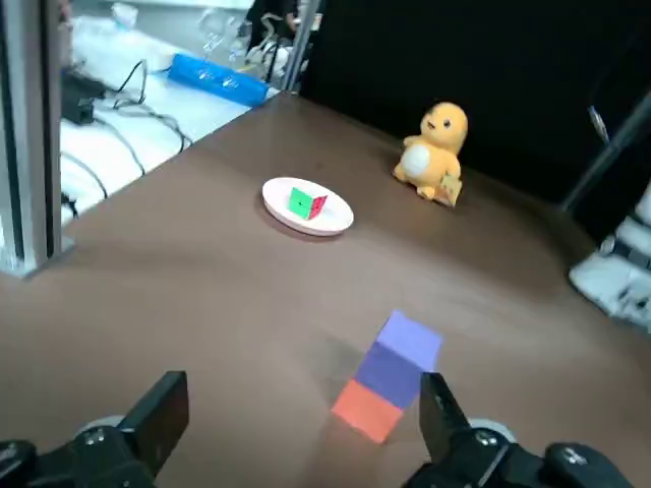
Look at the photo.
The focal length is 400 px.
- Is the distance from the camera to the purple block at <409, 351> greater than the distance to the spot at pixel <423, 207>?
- no
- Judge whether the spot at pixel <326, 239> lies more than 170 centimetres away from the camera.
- no
